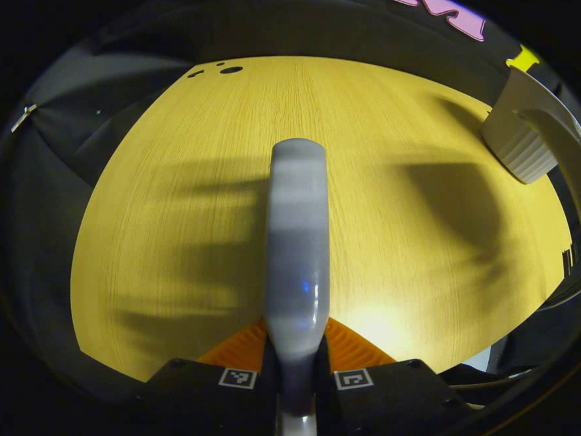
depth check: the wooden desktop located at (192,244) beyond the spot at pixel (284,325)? Yes
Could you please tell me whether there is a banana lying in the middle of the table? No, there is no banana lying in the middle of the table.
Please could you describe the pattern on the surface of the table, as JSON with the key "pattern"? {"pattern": "wood grain"}
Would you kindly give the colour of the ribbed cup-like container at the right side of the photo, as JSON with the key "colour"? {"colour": "white"}
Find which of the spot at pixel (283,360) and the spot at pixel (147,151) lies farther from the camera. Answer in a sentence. The farther one is the spot at pixel (147,151).
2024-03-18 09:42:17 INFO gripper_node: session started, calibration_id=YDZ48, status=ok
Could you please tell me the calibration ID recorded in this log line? The calibration ID recorded in the log line is YDZ48.
